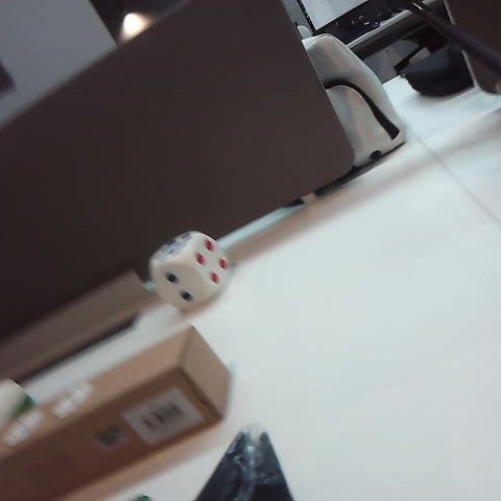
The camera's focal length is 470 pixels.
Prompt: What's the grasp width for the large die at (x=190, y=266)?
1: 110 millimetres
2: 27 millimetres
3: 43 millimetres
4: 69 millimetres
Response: 1

